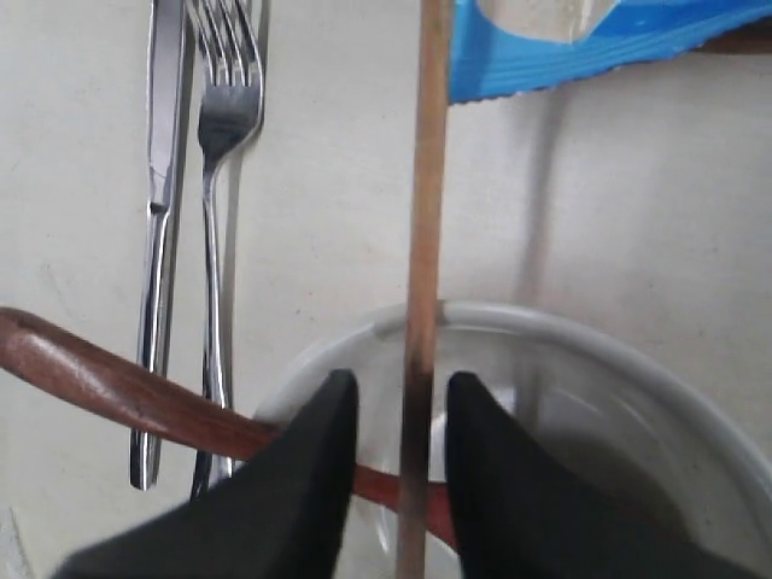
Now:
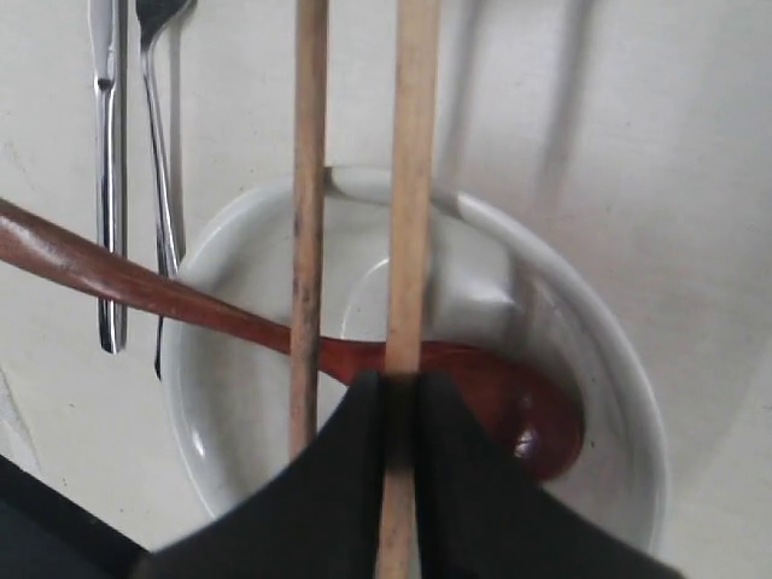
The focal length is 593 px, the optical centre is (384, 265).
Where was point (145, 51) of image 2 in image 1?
[208, 176]
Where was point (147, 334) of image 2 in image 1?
[182, 469]
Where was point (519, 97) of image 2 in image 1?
[599, 222]
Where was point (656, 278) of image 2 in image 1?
[761, 405]
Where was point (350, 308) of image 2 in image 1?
hidden
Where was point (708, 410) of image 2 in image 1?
out of view
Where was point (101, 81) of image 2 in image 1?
[155, 205]
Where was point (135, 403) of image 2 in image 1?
hidden
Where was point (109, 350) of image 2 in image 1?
[138, 486]
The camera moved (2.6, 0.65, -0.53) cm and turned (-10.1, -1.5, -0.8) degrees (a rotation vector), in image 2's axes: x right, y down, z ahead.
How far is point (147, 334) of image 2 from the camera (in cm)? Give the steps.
In image 1: (182, 469)
Lens distortion: small
Without the rotation = (182, 469) rotated by (10.1, 1.5, 0.8) degrees = (205, 354)
Shift in x = 205 - 147 = 58 px
Pixels from centre = 205 - 384 = -179 px
Depth = (focal length * move right - pixels from centre * move ahead) / shift = (593 * 2.6 - (-179) * (-0.53)) / 58 = (1541.8 - 94.87) / 58 = 1446.93 / 58 = 24.9 cm
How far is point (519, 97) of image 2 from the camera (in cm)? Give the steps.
In image 1: (599, 222)
Lens distortion: small
Without the rotation = (599, 222) rotated by (10.1, 1.5, 0.8) degrees = (625, 117)
Shift in x = 625 - 519 = 106 px
Pixels from centre = 625 - 384 = 241 px
Depth = (focal length * move right - pixels from centre * move ahead) / shift = (593 * 2.6 - 241 * (-0.53)) / 106 = (1541.8 - (-127.73)) / 106 = 1669.53 / 106 = 15.8 cm
